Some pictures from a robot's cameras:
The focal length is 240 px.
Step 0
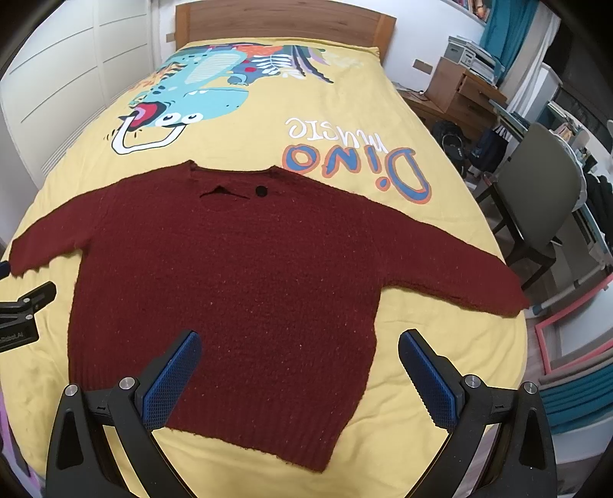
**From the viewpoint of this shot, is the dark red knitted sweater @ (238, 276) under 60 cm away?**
Yes.

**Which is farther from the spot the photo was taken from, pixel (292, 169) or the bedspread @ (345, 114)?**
The bedspread @ (345, 114).

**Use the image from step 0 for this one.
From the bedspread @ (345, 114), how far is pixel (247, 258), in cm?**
60.1 cm.

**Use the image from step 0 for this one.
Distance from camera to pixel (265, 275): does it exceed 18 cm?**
Yes.

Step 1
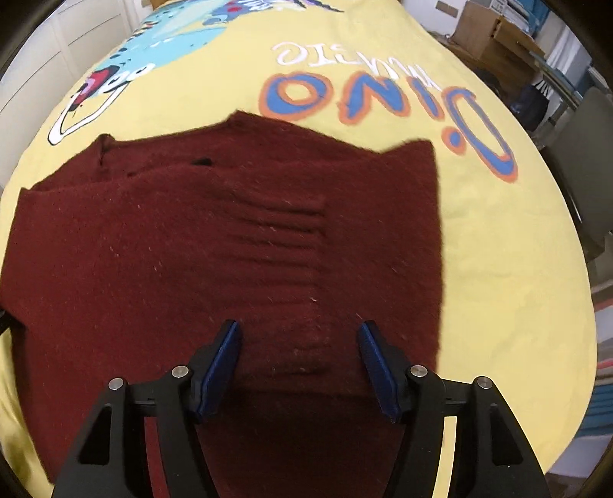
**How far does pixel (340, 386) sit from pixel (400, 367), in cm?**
5.0 cm.

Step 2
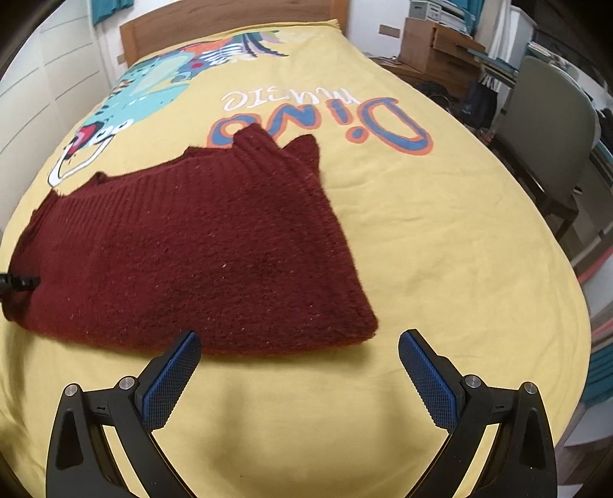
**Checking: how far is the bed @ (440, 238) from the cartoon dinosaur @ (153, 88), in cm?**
97.9 cm.

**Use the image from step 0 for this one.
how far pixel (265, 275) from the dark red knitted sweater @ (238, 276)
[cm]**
3.9 cm.

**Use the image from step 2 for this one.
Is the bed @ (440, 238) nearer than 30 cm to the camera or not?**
Yes.

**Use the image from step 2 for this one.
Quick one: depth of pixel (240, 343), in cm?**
14.6 cm.

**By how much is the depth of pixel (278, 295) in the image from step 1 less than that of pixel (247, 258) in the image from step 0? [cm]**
20.4 cm.

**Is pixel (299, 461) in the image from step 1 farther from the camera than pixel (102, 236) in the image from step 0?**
No.

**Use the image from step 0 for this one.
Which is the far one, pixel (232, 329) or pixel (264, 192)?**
Pixel (264, 192).

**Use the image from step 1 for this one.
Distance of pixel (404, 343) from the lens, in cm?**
11.6 cm.

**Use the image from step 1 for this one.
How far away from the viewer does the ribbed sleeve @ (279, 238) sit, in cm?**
13.9 cm.

